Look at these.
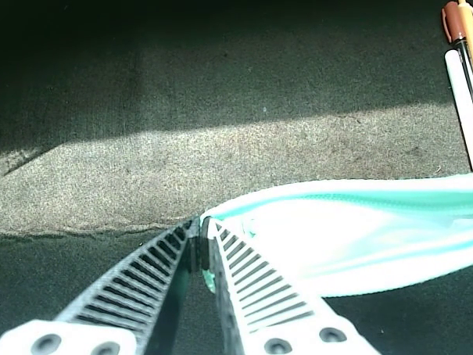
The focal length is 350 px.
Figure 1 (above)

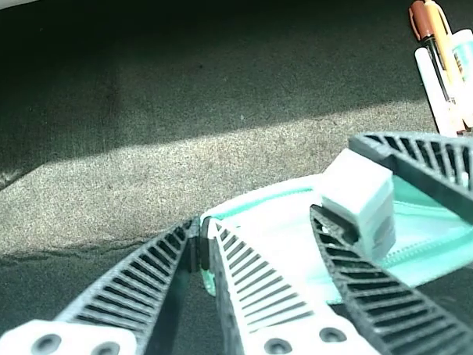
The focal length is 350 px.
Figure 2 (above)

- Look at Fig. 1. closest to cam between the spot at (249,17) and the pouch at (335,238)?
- the pouch at (335,238)
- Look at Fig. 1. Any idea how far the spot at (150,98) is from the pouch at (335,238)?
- 190 mm
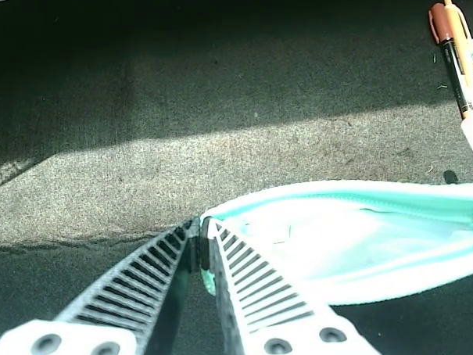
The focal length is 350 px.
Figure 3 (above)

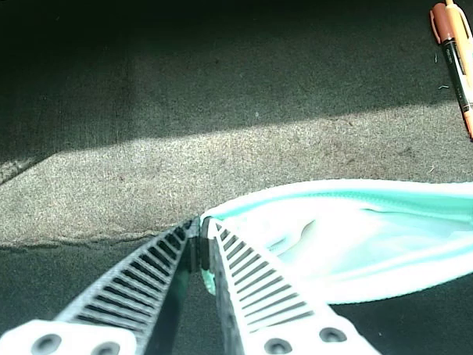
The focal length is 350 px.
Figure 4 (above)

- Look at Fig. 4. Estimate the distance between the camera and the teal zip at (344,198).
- 177 mm
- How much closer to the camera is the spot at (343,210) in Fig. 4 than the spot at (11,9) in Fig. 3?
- 114 mm
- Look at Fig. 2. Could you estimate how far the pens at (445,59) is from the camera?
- 272 mm
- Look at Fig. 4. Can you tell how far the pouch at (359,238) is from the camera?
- 180 mm
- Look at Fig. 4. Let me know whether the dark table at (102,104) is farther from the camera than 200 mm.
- yes
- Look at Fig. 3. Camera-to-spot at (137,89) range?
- 291 mm
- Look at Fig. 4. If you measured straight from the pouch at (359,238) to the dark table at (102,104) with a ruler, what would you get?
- 226 mm
